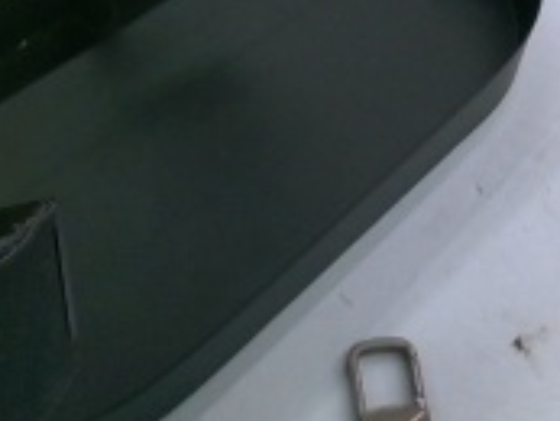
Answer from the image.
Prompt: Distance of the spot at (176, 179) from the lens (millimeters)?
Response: Maybe 251 millimeters.

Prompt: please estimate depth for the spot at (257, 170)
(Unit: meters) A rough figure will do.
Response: I'd say 0.25 meters.

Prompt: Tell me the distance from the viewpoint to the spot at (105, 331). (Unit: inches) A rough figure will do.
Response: The camera is 9 inches from the spot at (105, 331).

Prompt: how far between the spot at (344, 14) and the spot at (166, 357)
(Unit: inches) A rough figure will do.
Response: That's roughly 6 inches.

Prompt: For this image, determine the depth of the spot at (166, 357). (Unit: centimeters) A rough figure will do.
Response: I'd estimate 22 centimeters.

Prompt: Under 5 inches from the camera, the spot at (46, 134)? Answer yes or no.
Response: No.

